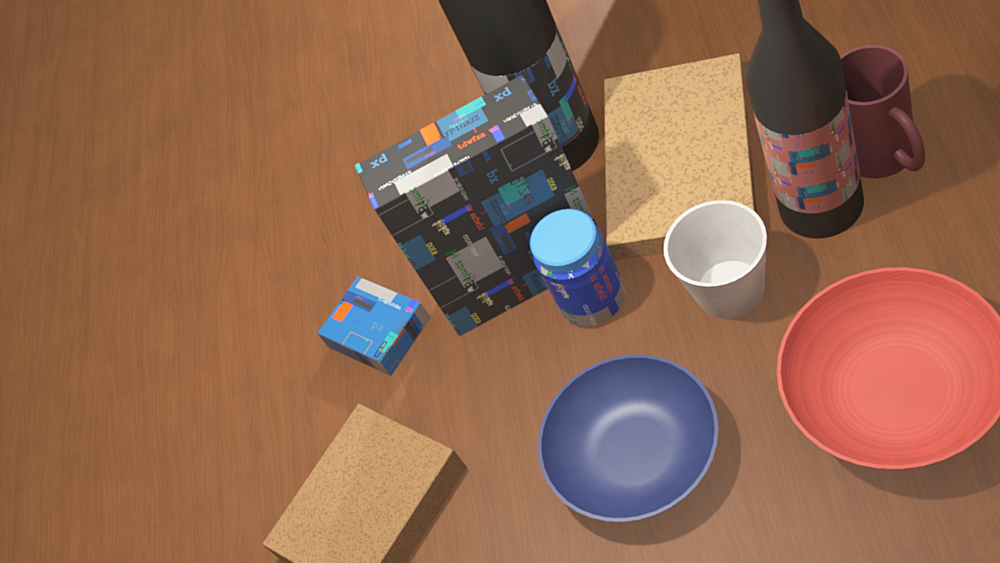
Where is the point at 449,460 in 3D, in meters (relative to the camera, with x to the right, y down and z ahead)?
(-0.044, 0.155, 1.165)

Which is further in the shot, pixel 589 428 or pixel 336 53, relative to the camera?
pixel 336 53

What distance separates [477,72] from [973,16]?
1.572ft

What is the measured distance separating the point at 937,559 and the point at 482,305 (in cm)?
45.8

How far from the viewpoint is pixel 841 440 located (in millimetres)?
1078

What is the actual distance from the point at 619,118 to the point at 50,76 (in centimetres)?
78.1

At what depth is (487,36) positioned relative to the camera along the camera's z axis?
1.178 meters

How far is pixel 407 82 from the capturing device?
148.0 cm

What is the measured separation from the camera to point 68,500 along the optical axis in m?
1.314

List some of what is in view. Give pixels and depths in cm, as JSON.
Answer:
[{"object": "bowl", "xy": [628, 438], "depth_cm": 115.3}, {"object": "jar", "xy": [577, 267], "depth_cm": 115.5}]

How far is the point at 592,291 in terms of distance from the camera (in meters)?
1.183

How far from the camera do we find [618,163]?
4.231 feet

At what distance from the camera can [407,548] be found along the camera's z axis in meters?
1.154

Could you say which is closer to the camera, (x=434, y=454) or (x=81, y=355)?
(x=434, y=454)

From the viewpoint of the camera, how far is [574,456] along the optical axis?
115.5 centimetres

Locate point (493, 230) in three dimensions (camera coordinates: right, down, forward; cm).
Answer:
(-0.6, -4.5, 118.0)

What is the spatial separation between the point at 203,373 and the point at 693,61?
58.5 centimetres

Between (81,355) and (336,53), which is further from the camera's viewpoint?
(336,53)
